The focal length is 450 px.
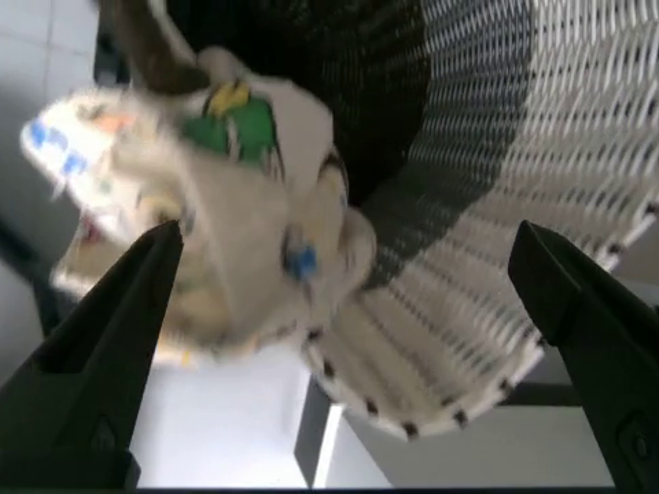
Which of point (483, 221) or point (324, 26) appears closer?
point (483, 221)

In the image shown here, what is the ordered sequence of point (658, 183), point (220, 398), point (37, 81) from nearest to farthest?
1. point (658, 183)
2. point (37, 81)
3. point (220, 398)

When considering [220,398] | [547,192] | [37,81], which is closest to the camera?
[547,192]

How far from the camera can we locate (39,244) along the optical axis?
1.797 ft

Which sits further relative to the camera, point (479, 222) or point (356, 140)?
point (356, 140)

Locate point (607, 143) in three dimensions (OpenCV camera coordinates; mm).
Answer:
(183, -69, 296)

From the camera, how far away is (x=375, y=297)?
37.3 cm

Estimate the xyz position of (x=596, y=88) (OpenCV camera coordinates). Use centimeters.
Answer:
(18.7, -11.2, 31.4)

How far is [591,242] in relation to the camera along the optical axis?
270 millimetres

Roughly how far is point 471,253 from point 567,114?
0.409 feet

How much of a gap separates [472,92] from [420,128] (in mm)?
80

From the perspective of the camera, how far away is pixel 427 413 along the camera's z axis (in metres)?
0.252

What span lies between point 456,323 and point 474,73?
262mm

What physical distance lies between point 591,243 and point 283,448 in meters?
0.659

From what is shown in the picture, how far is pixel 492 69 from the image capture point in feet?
1.358

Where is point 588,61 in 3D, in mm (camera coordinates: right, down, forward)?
(186, -134, 322)

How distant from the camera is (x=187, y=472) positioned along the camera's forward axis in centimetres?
72.4

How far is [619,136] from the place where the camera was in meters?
0.290

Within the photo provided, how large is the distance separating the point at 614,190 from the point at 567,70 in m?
0.117

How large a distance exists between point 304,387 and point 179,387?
19.9 cm

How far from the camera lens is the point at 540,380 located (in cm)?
90.4

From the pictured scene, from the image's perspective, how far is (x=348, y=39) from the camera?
1.854ft
